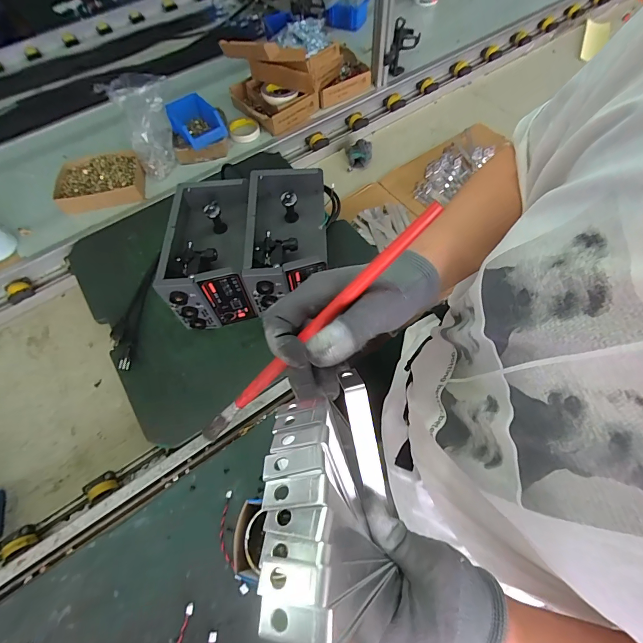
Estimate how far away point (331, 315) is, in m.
0.264
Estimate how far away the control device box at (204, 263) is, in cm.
74.8
